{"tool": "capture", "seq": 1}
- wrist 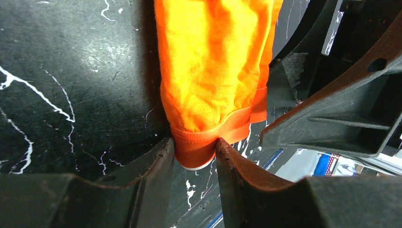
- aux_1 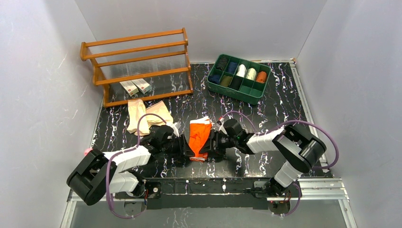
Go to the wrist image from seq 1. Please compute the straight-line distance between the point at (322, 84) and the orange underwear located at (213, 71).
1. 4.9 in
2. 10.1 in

1

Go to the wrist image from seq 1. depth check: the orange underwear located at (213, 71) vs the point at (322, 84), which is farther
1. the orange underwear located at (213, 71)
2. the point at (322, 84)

2

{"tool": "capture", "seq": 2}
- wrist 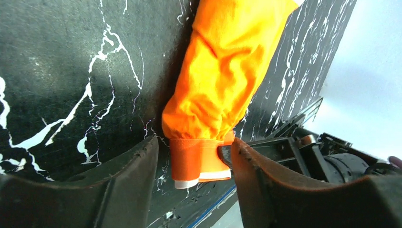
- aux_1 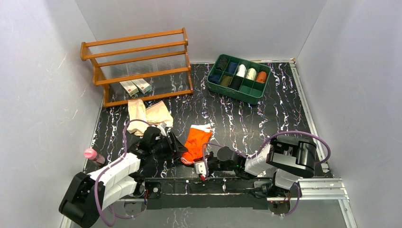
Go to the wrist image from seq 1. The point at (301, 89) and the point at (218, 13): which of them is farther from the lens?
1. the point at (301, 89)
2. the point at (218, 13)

1

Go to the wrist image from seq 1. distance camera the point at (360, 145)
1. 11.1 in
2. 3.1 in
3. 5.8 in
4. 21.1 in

3

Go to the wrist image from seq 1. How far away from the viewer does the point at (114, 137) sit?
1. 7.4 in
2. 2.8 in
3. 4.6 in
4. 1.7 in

3

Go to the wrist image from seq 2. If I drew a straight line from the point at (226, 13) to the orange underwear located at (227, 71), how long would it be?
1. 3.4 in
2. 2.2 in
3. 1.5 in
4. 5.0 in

3

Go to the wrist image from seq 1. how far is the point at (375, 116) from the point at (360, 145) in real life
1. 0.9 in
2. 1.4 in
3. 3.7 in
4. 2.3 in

1

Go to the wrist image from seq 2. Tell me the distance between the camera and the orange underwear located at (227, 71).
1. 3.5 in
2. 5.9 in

2

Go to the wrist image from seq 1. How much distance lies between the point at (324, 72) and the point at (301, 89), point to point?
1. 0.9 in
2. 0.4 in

1

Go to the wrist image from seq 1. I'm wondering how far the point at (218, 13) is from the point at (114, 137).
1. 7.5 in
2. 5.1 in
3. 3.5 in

3

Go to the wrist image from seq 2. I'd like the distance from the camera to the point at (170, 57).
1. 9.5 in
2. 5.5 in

2

